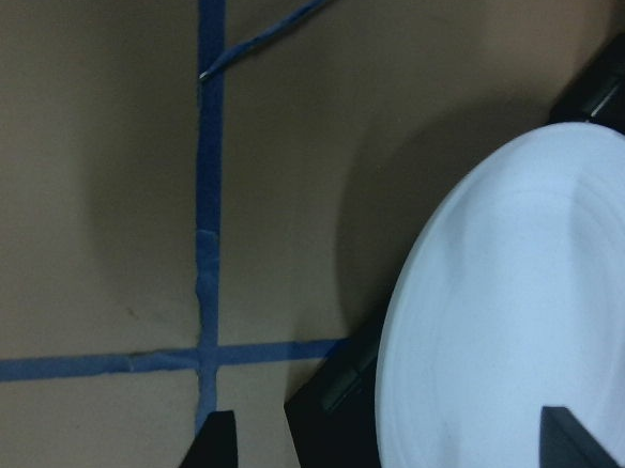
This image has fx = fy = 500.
Which way is the plate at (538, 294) from the gripper, left or right?
Answer:
Right.
In the direction the gripper is pointing, how far off is the plate in m?
Answer:
Roughly 0.084 meters.
